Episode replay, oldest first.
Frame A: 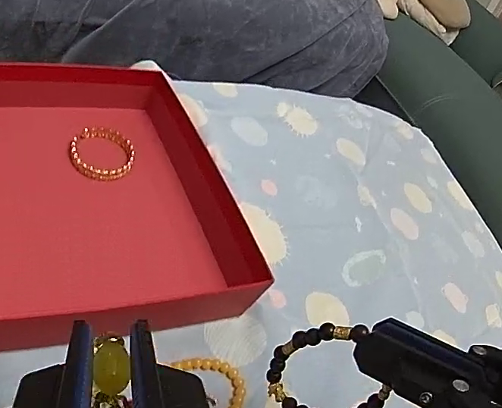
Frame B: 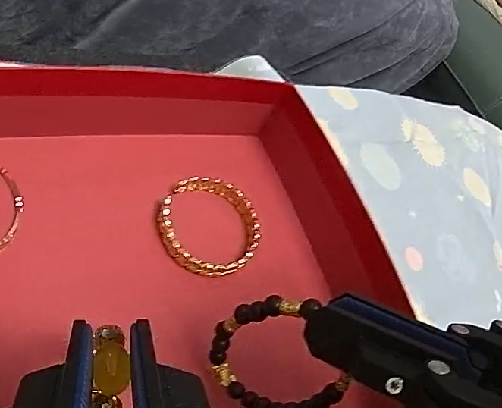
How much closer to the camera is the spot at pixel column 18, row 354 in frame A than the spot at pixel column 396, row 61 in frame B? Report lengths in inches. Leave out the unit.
32.6
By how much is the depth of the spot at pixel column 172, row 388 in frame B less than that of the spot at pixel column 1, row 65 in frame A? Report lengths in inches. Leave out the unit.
9.9
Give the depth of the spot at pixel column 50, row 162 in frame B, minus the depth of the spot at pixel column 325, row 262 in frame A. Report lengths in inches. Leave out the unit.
-8.5
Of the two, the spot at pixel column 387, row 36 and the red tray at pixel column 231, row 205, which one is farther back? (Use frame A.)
spot at pixel column 387, row 36
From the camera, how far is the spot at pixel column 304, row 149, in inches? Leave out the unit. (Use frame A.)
22.0
